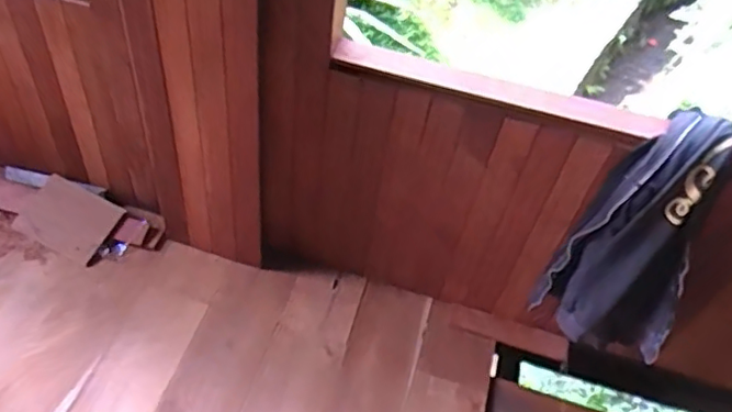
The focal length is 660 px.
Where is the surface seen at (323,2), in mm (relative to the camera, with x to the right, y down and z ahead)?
(-75, -357, 1151)

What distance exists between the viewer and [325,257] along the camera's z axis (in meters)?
1.58

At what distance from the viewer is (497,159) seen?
49.02 inches

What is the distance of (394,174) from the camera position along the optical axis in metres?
1.37

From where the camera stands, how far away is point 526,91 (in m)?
1.19

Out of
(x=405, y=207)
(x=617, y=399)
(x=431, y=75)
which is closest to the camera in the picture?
(x=431, y=75)

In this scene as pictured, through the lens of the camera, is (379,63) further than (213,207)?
No

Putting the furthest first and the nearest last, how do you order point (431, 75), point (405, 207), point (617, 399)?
point (617, 399), point (405, 207), point (431, 75)

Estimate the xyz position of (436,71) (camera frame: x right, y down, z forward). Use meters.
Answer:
(0.123, -0.235, 1.159)

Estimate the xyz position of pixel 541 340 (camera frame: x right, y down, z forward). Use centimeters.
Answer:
(41.4, 31.5, 157.9)

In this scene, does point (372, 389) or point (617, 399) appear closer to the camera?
point (372, 389)

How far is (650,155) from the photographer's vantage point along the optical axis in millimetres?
1127

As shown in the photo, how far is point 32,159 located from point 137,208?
0.28 meters

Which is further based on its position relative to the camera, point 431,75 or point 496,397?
point 496,397

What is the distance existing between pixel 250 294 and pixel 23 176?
2.122 feet

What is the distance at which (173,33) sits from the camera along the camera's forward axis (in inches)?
52.35

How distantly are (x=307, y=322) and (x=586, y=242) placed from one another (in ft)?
2.14

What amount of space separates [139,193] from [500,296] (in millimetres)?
895

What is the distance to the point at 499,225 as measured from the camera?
4.473ft

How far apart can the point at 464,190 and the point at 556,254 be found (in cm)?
21.8

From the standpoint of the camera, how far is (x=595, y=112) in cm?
116.2

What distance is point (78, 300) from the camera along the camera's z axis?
4.850ft

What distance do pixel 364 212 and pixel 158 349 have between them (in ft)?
1.78
